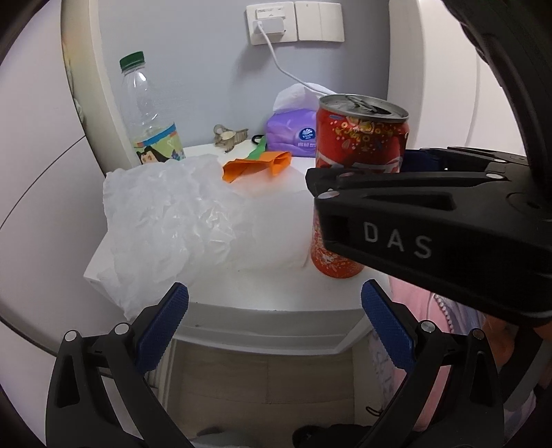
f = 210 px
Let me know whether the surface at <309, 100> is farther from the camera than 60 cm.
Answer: no
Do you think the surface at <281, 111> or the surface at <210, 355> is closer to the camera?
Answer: surface at <281, 111>
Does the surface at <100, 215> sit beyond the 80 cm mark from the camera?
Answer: no
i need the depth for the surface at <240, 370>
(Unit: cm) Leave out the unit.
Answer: 56.2
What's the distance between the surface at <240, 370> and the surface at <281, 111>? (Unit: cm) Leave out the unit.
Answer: 71.6
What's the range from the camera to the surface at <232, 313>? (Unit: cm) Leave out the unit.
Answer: 19.2
